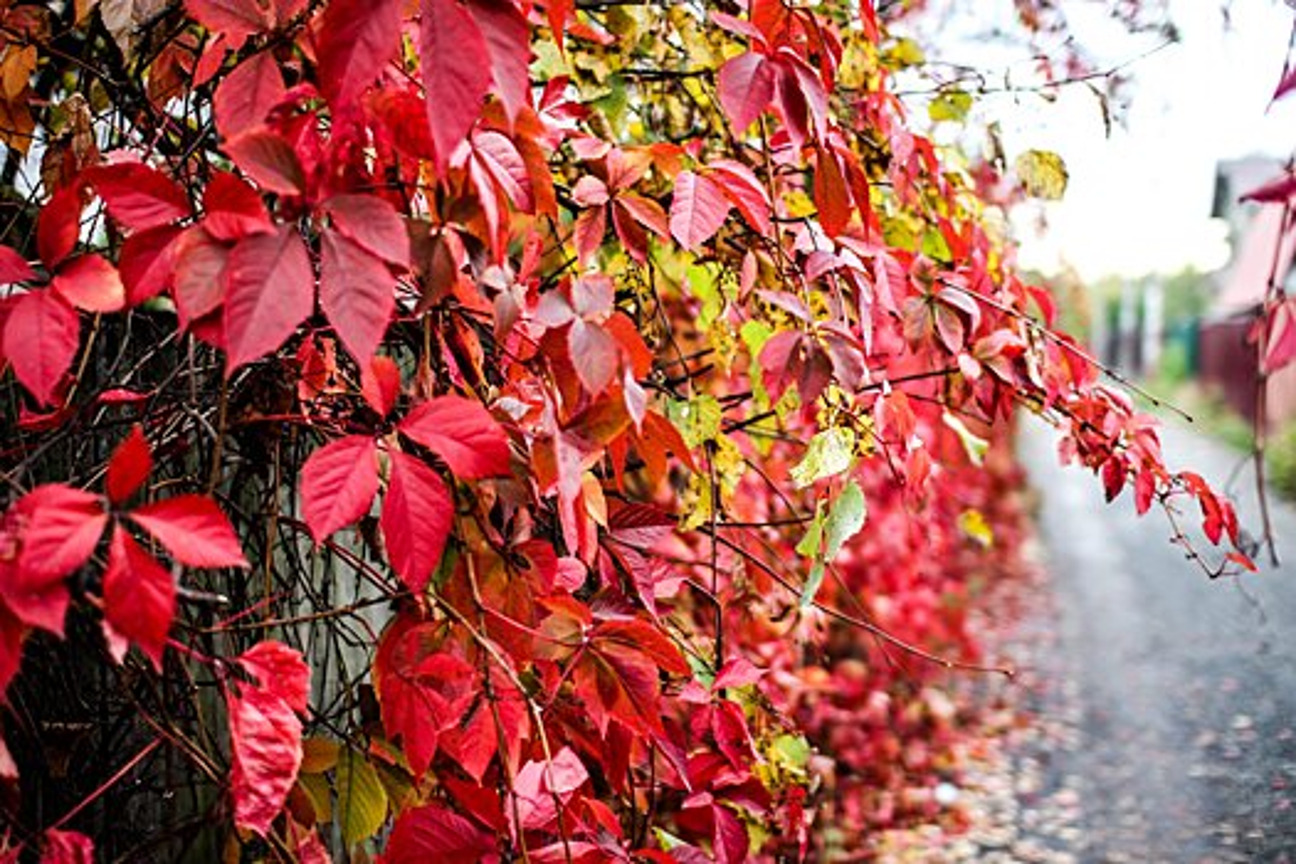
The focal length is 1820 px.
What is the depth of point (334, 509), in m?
0.907
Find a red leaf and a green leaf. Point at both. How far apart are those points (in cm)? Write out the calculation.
Red leaf: at (420, 689), depth ~ 103.6 cm
Green leaf: at (359, 798), depth ~ 112.4 cm
Gap in the image plane ~ 9.3 cm
Depth gap = 112.4 - 103.6 = 8.8 cm
Distance = sqrt(gap in the image plane**2 + depth gap**2) = sqrt(9.3**2 + 8.8**2) = 12.8 cm
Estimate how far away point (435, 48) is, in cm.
83.7
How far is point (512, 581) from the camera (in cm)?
106.1
